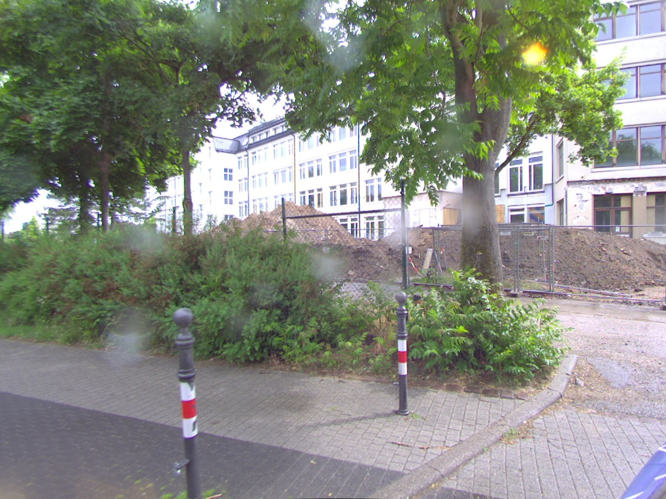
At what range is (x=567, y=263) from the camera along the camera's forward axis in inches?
600

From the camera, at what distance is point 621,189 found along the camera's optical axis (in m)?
26.1

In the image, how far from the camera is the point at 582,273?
14.7 metres

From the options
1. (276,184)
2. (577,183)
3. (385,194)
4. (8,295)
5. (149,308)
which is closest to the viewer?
(149,308)

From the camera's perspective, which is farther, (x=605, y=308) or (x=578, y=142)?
(x=578, y=142)

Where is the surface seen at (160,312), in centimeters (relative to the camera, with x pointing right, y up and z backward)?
(-237, -84, -575)

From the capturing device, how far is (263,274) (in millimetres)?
5768

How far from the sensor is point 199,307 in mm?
5465

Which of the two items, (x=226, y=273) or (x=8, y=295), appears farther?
(x=8, y=295)

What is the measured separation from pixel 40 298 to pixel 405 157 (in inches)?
244

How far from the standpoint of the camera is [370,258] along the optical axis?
1720cm

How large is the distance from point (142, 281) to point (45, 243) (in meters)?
3.22

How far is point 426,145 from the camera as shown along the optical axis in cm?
441

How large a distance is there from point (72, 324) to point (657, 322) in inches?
417

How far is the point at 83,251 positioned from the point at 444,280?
19.0 ft

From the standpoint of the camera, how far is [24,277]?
7907 mm

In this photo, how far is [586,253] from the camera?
1555 cm

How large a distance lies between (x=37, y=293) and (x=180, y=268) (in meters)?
3.24

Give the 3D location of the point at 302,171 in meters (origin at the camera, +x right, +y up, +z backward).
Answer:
(-4.33, 10.62, -58.67)

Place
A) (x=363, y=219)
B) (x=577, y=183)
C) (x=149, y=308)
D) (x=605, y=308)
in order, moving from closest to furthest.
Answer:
(x=149, y=308), (x=605, y=308), (x=577, y=183), (x=363, y=219)

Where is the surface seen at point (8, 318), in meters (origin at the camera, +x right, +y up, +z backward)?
(-5.95, -1.22, -7.70)

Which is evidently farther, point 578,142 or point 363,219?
point 363,219

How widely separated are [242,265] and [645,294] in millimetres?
12015
